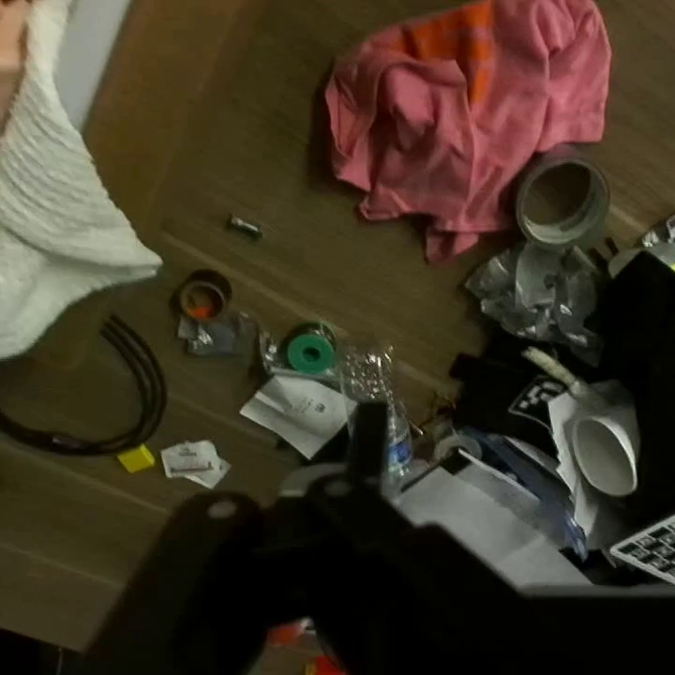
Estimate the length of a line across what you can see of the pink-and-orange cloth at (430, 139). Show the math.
Actual span ≈ 25.8 cm
Opposite edges: (333, 168), (608, 87)
Span in the image = sqrt((608 - 333)^2 + (168 - 87)^2) = 287 px
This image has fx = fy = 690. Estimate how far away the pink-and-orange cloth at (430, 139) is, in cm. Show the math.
Depth = focal length * actual span / span in the image = 690 * 25.8 / 287 = 62.0 cm
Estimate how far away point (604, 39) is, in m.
0.590
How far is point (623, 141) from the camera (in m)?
0.656
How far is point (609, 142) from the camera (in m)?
0.657
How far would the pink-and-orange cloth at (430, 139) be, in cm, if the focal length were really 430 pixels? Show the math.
Depth = focal length * actual span / span in the image = 430 * 25.8 / 287 = 38.7 cm
